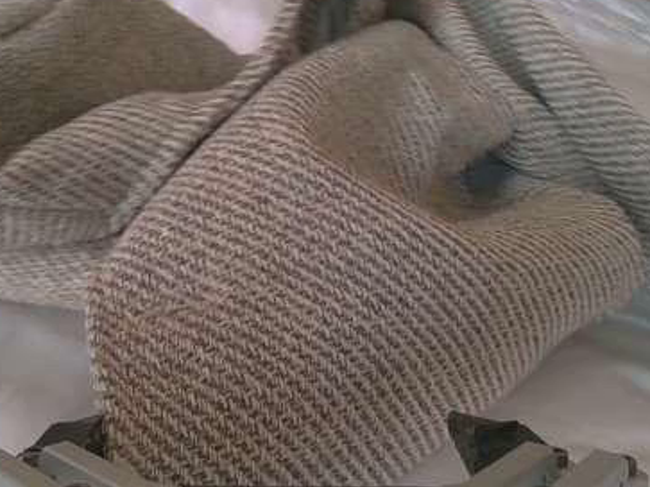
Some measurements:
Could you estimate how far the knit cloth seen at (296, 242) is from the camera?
About 23.4 centimetres from the camera.
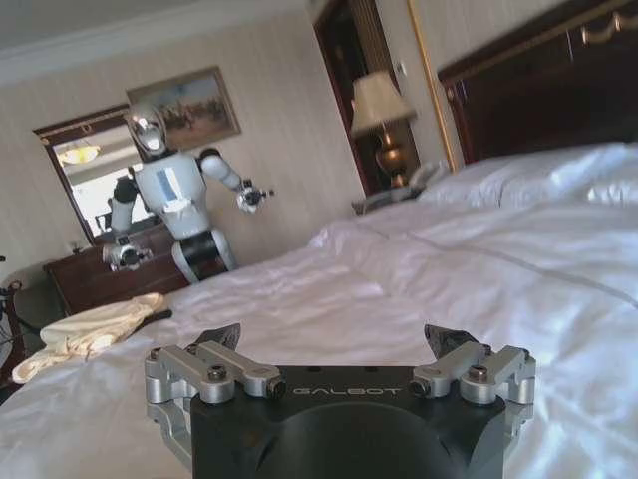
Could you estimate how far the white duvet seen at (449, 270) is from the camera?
About 79.3 centimetres from the camera.
